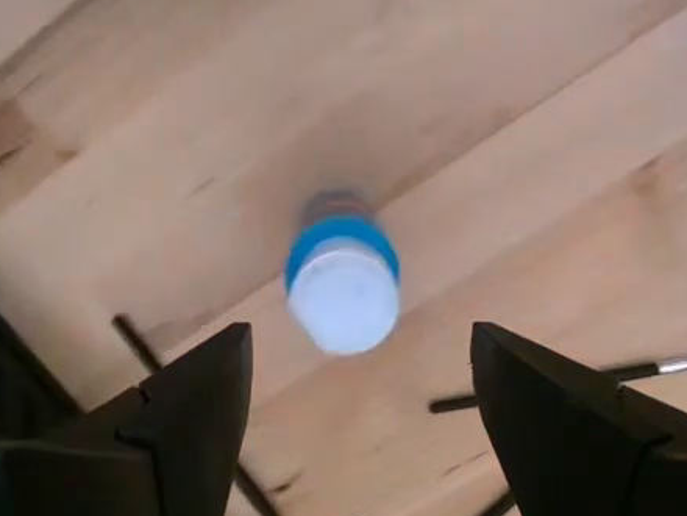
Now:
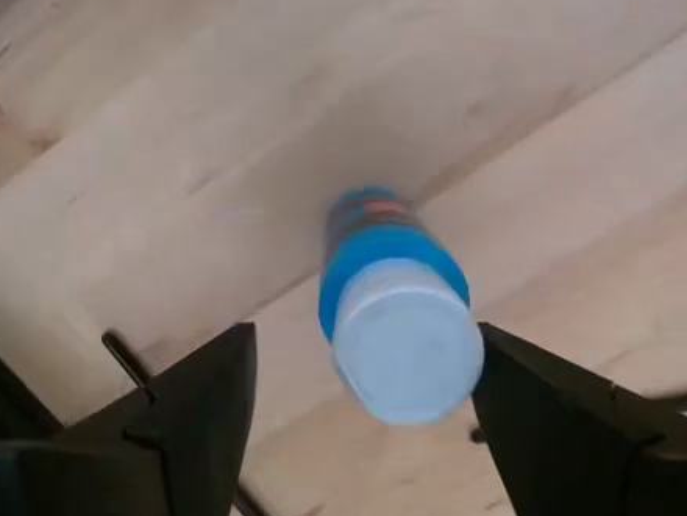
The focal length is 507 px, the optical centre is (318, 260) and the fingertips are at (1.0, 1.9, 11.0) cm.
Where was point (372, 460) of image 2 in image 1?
[346, 430]
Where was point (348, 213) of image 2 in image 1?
[316, 209]
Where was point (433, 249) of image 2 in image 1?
[378, 237]
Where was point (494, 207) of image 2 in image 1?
[444, 208]
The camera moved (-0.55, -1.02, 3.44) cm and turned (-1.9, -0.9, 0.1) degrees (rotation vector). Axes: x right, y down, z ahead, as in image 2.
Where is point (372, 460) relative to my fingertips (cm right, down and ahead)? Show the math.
In image 1: (346, 430)
Lens distortion: small
Corrected for the turn = (346, 430) rotated by (1.9, 0.9, -0.1) degrees = (354, 412)
Disparity in y = 412 − 460 = -48 px
Pixels from centre = 412 − 260 = 152 px
Depth = (focal length × move down − pixels from centre × move ahead) ÷ disparity = (507 × (-1.02) − 152 × 3.44) ÷ (-48) = (-517.14 − 522.88) ÷ (-48) = -1040.02 ÷ (-48) = 21.7 cm
Right of the camera = (x − centre x) × depth ÷ focal length = (372 − 318) × 21.7 ÷ 507 = 2.3 cm
Down from the camera = (y − centre y) × depth ÷ focal length = (460 − 260) × 21.7 ÷ 507 = 8.6 cm
Offset = (right, down, depth) − fingertips = (2.3, 8.6, 21.7) − (1.0, 1.9, 11.0) = (1.3, 6.7, 10.7) cm
Would the fingertips close on that exact spot? no
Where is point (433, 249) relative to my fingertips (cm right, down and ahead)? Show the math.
In image 1: (378, 237)
Lens distortion: small
Corrected for the turn = (378, 237) rotated by (1.9, 0.9, -0.1) degrees = (386, 220)
Disparity in x = 386 − 433 = -47 px
Pixels from centre = 386 − 318 = 68 px
Depth = (focal length × move right − pixels from centre × move ahead) ÷ disparity = (507 × (-0.55) − 68 × 3.44) ÷ (-47) = (-278.85 − 233.92) ÷ (-47) = -512.77 ÷ (-47) = 10.9 cm
Right of the camera = (x − centre x) × depth ÷ focal length = (433 − 318) × 10.9 ÷ 507 = 2.5 cm
Down from the camera = (y − centre y) × depth ÷ focal length = (249 − 260) × 10.9 ÷ 507 = -0.2 cm
Offset = (right, down, depth) − fingertips = (2.5, -0.2, 10.9) − (1.0, 1.9, 11.0) = (1.5, -2.1, -0.1) cm
Would the fingertips close on that exact spot? no
